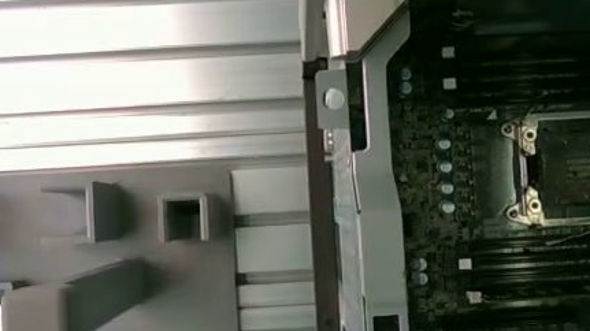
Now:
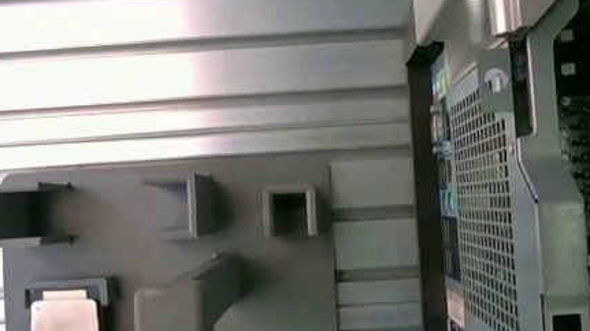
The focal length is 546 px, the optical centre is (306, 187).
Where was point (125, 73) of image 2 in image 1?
[35, 83]
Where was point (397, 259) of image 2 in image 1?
[297, 262]
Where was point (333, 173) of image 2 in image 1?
[235, 180]
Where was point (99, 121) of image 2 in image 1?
[9, 129]
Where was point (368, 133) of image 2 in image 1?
[269, 142]
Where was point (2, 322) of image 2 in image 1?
out of view
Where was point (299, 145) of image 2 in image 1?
[202, 154]
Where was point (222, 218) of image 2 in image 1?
[127, 224]
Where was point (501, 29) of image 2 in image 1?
[336, 52]
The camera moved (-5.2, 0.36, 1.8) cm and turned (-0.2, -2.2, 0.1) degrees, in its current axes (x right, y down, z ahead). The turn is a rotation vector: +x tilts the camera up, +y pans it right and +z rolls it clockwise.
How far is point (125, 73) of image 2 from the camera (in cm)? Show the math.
Match in image 1: (35, 83)
Lens distortion: small
Without the rotation = (35, 83) rotated by (0.2, 2.2, -0.1) degrees = (60, 83)
Shift in x = 60 - 125 = -65 px
Pixels from centre = 60 - 306 = -246 px
Depth = (focal length · move right - pixels from centre · move ahead) / shift = (546 · (-5.2) - (-246) · 1.8) / (-65) = (-2839.2 - (-442.8)) / (-65) = -2396.4 / (-65) = 36.9 cm
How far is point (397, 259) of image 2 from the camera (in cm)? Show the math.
Match in image 1: (297, 262)
Lens distortion: small
Without the rotation = (297, 262) rotated by (0.2, 2.2, -0.1) degrees = (318, 260)
Shift in x = 318 - 397 = -79 px
Pixels from centre = 318 - 306 = 12 px
Depth = (focal length · move right - pixels from centre · move ahead) / shift = (546 · (-5.2) - 12 · 1.8) / (-79) = (-2839.2 - 21.6) / (-79) = -2860.8 / (-79) = 36.2 cm
